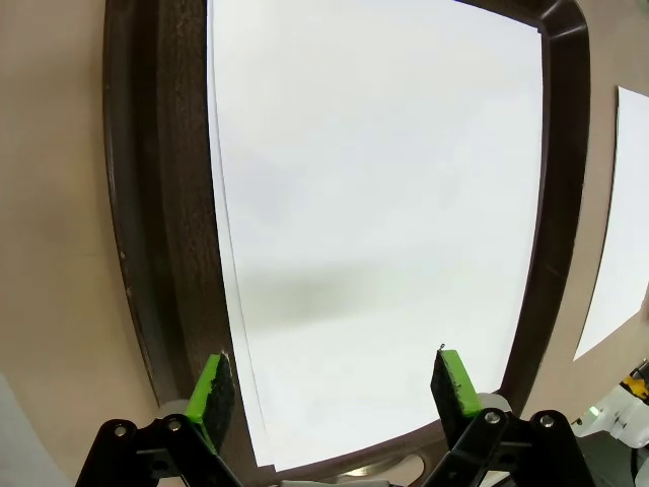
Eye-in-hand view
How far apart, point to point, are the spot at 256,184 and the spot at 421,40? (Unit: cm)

11.6cm

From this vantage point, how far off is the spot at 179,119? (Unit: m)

0.145m

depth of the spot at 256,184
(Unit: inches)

6.5in

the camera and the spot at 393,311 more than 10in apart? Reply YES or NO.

NO

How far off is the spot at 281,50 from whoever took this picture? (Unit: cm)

15.0cm

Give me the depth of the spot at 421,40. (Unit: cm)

16.9cm

